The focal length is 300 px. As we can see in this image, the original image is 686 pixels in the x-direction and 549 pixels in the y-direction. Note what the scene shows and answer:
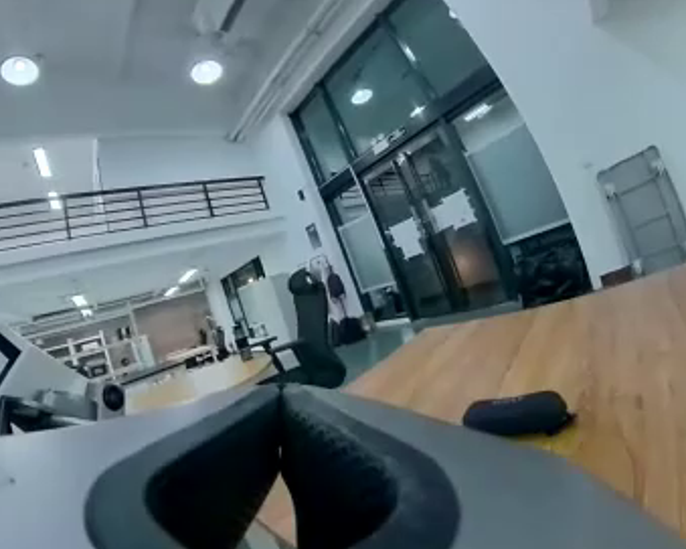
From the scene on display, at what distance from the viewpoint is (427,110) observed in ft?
11.281

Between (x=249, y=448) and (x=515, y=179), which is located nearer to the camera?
(x=249, y=448)

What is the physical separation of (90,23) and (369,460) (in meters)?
4.705

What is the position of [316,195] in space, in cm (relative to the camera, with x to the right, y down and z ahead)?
(-40.8, -127.6, 484.6)

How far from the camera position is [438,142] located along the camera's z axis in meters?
3.545

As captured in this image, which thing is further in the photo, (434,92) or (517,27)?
(434,92)

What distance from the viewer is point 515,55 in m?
2.466

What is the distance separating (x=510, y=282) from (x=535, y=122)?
1.729 metres

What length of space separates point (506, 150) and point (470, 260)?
1.324 meters

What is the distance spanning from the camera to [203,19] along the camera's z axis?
2.894m

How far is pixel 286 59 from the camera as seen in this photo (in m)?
3.737

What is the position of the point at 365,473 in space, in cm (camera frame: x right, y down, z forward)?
(0.7, 5.0, 7.2)

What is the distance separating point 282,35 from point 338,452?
16.528 ft

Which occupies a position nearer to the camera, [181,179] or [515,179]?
[515,179]

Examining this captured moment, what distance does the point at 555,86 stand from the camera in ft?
7.695

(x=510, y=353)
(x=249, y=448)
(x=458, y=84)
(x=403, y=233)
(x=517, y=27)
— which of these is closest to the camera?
(x=249, y=448)

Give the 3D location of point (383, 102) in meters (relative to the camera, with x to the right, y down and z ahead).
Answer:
(0.615, -2.307, 3.819)

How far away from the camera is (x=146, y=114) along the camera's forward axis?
376.4 centimetres

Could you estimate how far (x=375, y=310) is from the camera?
192.30 inches

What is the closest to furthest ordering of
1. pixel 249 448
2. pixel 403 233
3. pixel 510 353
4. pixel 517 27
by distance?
pixel 249 448 < pixel 510 353 < pixel 517 27 < pixel 403 233

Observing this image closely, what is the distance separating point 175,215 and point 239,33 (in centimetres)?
286.8

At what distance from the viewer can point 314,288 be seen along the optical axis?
6.263 ft

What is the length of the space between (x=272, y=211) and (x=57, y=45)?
4.100 meters
